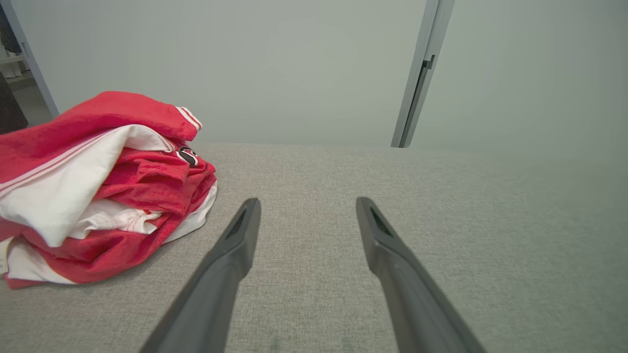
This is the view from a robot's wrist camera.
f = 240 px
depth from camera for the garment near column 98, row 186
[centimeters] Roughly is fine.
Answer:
18 cm.
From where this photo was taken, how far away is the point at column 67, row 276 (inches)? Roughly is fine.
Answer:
7 in.
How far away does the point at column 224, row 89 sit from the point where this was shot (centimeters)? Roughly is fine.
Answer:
62 cm.
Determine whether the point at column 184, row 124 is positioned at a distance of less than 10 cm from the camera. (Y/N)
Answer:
N.
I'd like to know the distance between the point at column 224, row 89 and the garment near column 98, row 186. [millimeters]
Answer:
516 mm.
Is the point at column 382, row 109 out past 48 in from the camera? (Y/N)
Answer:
N.
